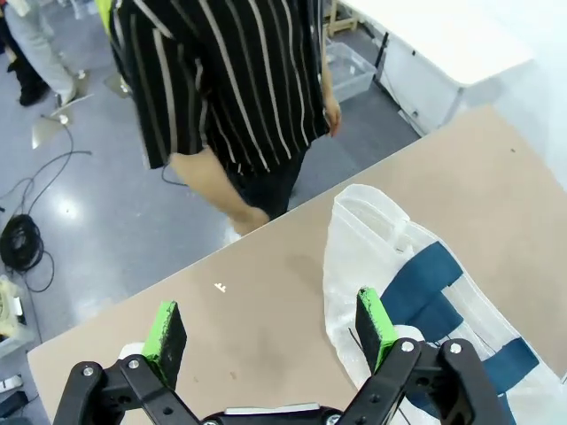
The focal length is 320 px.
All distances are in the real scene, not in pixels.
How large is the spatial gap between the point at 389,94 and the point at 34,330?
2.506 m

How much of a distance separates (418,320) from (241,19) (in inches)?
16.12

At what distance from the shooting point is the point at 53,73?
172.3cm

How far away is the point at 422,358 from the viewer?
3.55 inches

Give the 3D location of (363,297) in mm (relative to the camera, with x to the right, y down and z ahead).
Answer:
(33, 33, 126)

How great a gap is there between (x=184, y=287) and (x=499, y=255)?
1.829 feet

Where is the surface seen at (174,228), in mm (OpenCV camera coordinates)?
(-521, 59, 1474)

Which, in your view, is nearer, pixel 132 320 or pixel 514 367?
pixel 514 367

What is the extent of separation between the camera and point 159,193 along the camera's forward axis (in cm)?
156.7

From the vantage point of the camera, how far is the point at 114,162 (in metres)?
1.677

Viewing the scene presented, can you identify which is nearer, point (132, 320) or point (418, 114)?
point (132, 320)

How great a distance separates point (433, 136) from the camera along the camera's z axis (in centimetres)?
60.5

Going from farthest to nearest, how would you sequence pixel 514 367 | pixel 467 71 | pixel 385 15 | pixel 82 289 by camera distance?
pixel 82 289
pixel 385 15
pixel 467 71
pixel 514 367

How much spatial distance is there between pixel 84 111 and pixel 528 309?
2.522 meters

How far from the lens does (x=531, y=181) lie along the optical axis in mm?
564

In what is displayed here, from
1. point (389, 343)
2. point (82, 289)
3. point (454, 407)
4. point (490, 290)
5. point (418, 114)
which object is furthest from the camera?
point (418, 114)

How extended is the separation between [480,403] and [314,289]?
426 millimetres

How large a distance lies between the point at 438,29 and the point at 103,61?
2.466 meters

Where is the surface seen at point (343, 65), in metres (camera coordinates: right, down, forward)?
(0.387, -0.975, 1.885)

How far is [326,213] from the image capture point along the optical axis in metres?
0.539

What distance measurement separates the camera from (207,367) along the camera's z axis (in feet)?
1.432

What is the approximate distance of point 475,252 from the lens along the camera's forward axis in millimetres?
498

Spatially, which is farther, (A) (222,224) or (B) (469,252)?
(A) (222,224)
